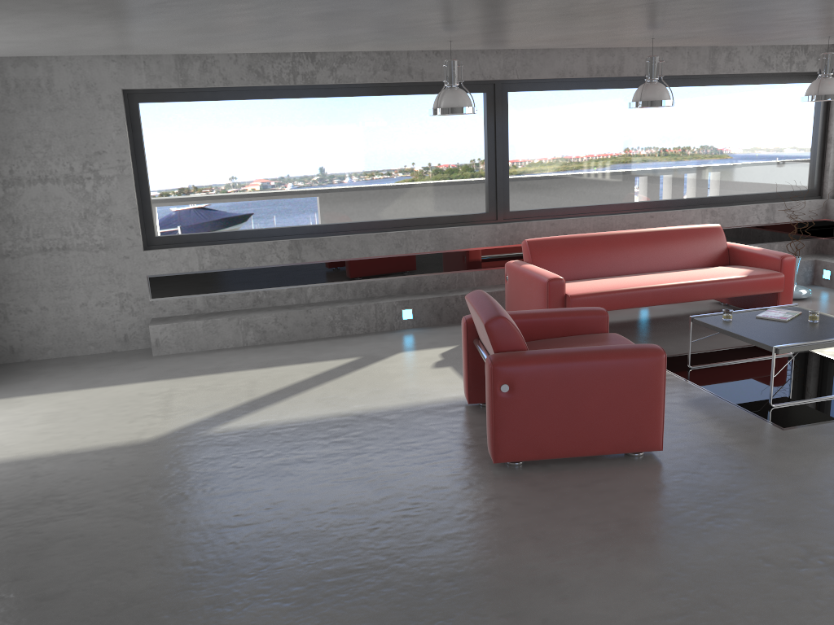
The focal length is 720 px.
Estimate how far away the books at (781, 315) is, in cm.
569.6
